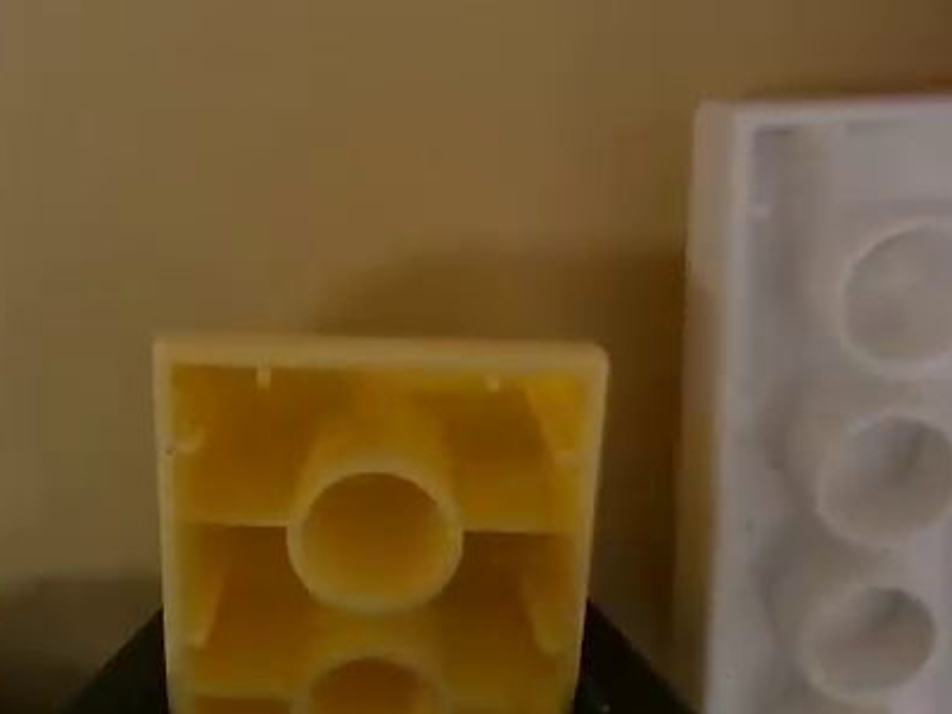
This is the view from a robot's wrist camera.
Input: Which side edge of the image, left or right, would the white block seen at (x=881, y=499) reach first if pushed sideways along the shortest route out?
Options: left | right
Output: right
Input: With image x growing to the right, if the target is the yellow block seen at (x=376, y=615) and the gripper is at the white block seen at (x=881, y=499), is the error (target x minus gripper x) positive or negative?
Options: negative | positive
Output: negative
